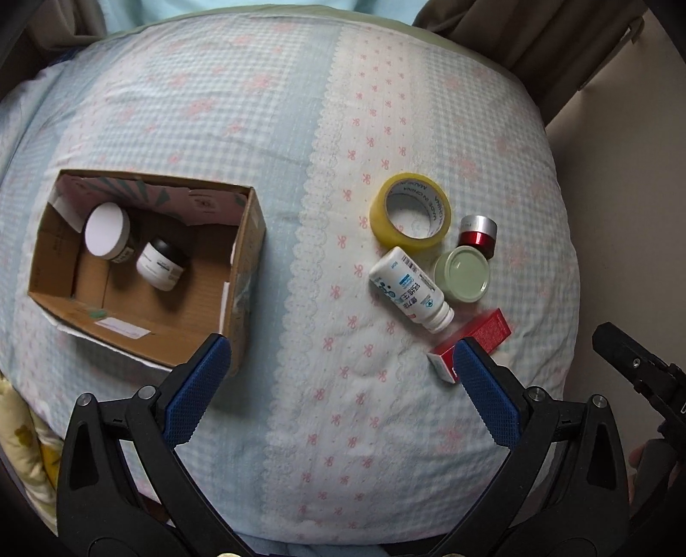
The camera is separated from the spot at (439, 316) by 11 in.
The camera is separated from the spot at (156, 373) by 10 in.
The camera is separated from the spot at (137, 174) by 8 in.
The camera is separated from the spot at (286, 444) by 10 in.
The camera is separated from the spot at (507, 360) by 12 in.
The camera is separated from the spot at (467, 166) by 15 in.
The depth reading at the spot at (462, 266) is 12 in.
